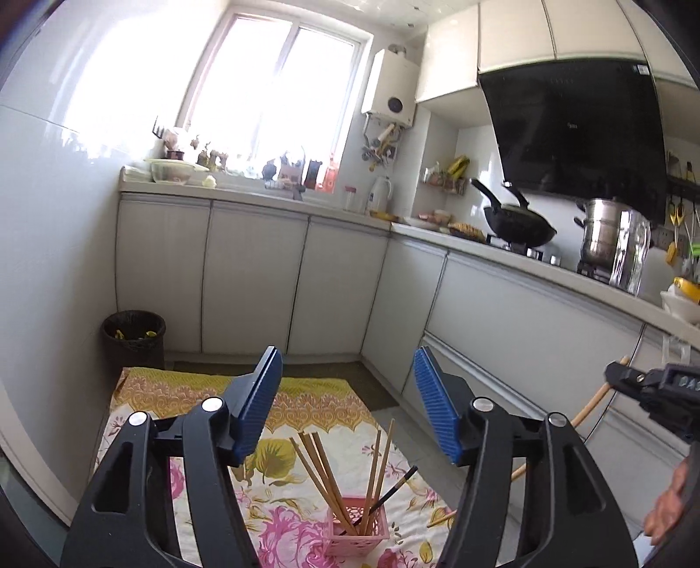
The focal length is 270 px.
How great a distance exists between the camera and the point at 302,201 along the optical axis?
1481 millimetres

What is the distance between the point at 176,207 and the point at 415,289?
1.002 metres

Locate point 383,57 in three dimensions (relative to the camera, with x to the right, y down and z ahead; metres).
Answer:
(0.220, -1.514, 1.299)

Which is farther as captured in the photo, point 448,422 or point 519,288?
point 519,288

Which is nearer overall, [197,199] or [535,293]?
[535,293]

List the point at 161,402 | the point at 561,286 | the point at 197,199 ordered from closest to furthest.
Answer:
the point at 161,402 < the point at 561,286 < the point at 197,199

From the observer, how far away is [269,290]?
1.100 meters

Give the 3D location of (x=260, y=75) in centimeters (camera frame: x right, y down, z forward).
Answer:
(-59.3, -138.8, 130.1)

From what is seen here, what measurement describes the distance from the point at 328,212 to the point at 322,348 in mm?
663

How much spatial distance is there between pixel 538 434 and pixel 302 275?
111.9 centimetres

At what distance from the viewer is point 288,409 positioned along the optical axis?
574 millimetres

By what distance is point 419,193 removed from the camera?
5.050 feet

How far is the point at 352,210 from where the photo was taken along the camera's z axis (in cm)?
167.4

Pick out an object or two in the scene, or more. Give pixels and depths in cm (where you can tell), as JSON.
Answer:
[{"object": "pink holder", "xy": [359, 531]}, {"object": "floral cloth", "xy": [280, 476], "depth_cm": 38.6}]

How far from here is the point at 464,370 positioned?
82.2cm

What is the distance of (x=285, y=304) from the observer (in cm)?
115.4

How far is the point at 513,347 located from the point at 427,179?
114.4cm

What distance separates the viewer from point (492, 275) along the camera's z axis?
30.13 inches
